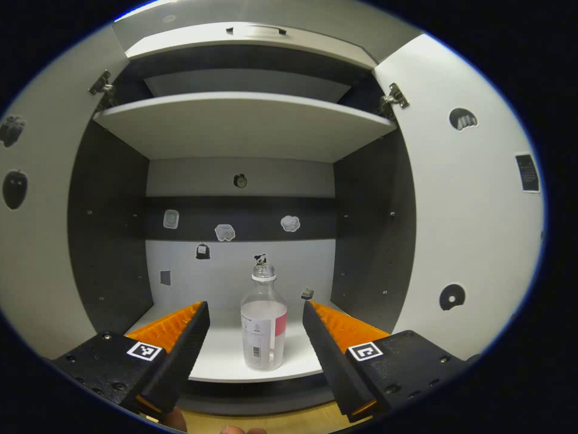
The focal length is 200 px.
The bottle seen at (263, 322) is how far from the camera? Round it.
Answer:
Somewhere near 20 centimetres.
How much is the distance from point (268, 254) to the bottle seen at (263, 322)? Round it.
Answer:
Straight line: 25 centimetres.
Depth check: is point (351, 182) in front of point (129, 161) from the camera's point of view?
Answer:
no
